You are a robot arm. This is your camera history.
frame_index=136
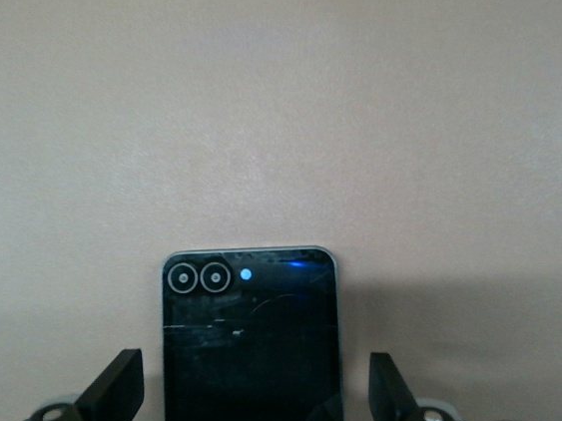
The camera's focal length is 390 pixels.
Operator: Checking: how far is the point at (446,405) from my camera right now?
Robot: ~15.7 centimetres.
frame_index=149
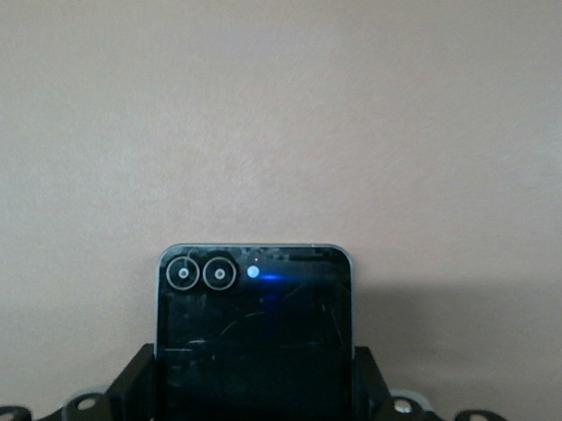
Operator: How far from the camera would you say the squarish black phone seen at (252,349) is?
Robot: ~14.1 centimetres.
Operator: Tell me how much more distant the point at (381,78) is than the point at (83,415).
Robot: ~6.7 centimetres.
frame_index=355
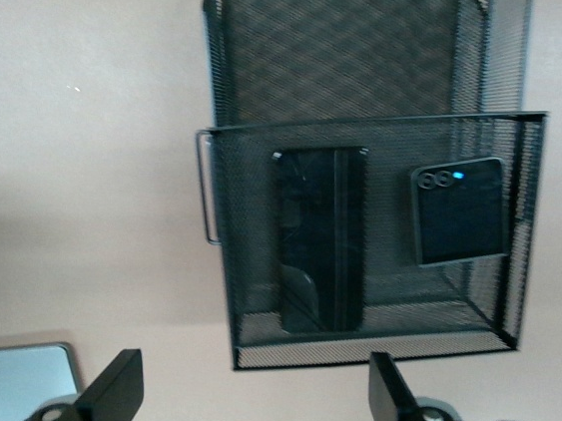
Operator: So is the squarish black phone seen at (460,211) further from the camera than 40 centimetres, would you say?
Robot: No.
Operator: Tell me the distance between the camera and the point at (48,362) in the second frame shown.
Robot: ~16.4 centimetres.
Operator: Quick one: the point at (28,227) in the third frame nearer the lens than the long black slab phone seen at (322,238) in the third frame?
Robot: No.
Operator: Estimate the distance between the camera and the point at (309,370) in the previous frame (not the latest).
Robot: ~13.9 centimetres.
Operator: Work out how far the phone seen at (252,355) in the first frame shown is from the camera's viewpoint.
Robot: ~15.0 centimetres.
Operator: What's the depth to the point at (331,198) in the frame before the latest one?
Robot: ~16.8 centimetres.
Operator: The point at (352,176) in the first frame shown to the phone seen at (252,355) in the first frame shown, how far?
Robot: ~8.5 centimetres.
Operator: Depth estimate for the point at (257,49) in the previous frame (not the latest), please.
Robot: ~17.5 centimetres.
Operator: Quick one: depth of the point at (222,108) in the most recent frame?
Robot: ~33.2 centimetres.
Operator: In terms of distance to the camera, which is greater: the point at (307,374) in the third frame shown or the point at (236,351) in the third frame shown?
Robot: The point at (307,374) in the third frame shown.
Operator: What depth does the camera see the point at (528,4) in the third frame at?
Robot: ~28.7 centimetres.
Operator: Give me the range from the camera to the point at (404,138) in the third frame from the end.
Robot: ~16.9 centimetres.
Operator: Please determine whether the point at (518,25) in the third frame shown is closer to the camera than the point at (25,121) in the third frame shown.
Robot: Yes.
